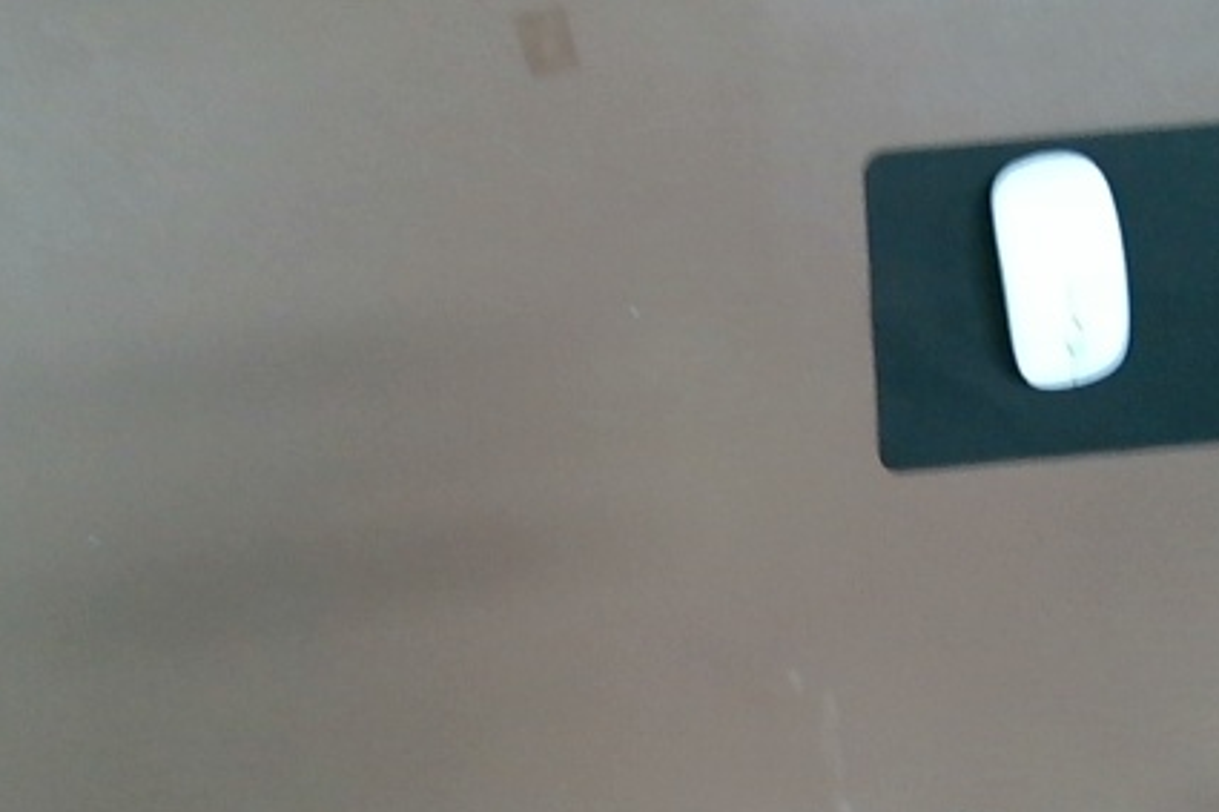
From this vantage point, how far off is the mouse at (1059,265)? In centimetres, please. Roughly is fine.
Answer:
54 cm
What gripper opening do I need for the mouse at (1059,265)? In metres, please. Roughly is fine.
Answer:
0.06 m
